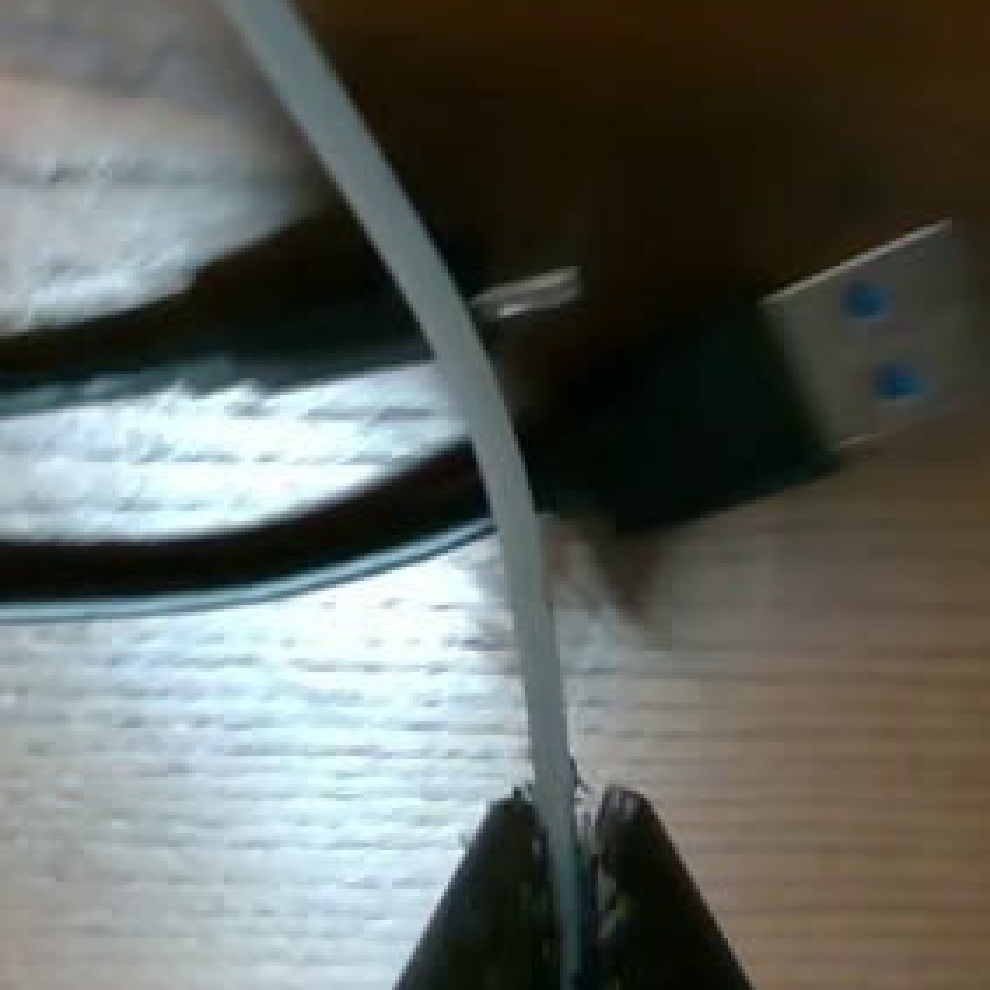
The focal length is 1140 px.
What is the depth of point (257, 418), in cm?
9.4
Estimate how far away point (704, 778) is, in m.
0.121
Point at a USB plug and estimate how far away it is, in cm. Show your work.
Location: (711, 421)
Edges: (540, 492), (979, 308)
Size in pixels = sqrt((979 - 540)^2 + (492 - 308)^2) = 476 px
True size ≈ 3.8 cm
Distance from the camera = focal length * true size / size in pixels = 1140 * 3.8 / 476 = 9.1 cm
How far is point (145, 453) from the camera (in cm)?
9.5
